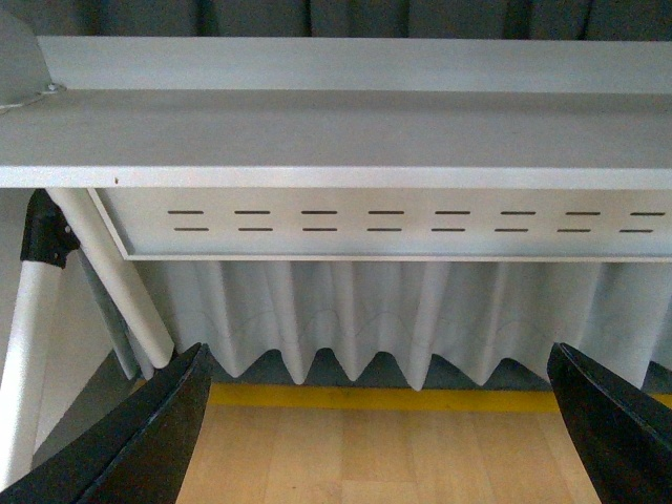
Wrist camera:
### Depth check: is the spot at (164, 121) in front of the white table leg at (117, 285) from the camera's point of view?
yes

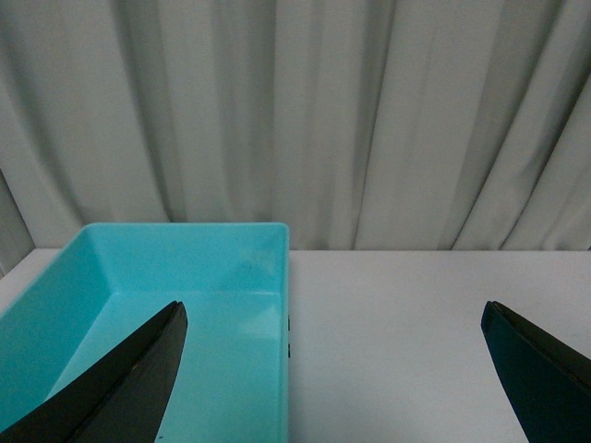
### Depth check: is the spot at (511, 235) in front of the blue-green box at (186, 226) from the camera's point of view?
no

